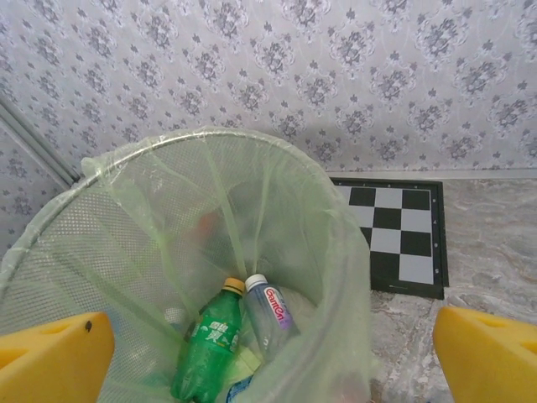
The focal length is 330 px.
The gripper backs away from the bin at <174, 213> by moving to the right.
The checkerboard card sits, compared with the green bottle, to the right in the photo.
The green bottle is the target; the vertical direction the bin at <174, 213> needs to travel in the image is down.
